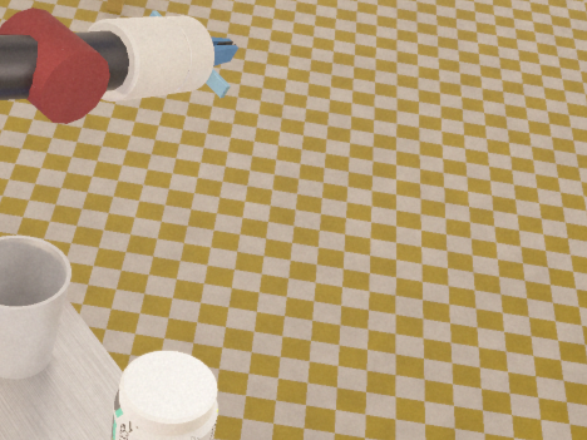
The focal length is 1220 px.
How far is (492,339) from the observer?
235.9 centimetres

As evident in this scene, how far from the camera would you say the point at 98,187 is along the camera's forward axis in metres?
2.52

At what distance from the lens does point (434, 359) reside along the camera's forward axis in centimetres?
229.3

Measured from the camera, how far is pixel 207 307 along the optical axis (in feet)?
7.56

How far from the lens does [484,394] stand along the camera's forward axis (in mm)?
2244

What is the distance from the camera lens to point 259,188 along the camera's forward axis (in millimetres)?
2601

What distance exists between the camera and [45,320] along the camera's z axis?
86.5cm

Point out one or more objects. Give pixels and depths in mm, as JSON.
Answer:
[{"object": "cup", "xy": [15, 282], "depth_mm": 917}]

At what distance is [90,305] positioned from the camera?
226.0 cm
